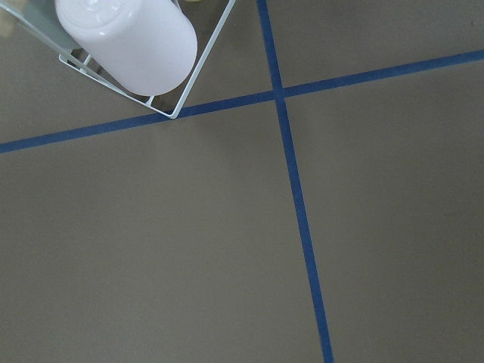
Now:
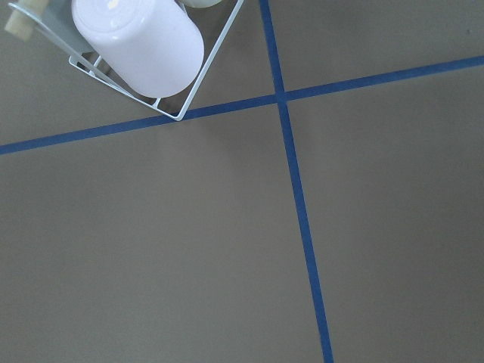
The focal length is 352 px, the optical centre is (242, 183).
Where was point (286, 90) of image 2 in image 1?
[284, 86]
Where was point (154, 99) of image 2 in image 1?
[147, 97]
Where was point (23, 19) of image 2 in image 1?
[4, 15]
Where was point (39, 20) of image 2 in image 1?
[21, 16]
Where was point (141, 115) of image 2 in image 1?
[135, 113]
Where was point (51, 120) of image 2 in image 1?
[42, 119]
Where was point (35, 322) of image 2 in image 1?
[30, 326]
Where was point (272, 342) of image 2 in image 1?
[271, 345]
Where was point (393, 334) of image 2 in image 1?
[395, 336]
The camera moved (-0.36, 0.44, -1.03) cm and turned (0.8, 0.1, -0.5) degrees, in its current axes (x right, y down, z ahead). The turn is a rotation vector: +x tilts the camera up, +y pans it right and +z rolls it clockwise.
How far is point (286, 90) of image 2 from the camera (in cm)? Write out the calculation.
Same point in image 1: (284, 86)
Lens distortion: small
Corrected for the turn = (284, 86) rotated by (-0.8, -0.1, 0.5) degrees = (284, 92)
Parallax in x = 284 - 286 = -2 px, too small to triangulate
Estimated depth ≈ 37.4 cm
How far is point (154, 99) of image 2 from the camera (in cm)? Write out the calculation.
Same point in image 1: (147, 97)
Lens distortion: small
Corrected for the turn = (147, 97) rotated by (-0.8, -0.1, 0.5) degrees = (147, 101)
Parallax in x = 147 - 154 = -7 px, too small to triangulate
Estimated depth ≈ 37.8 cm
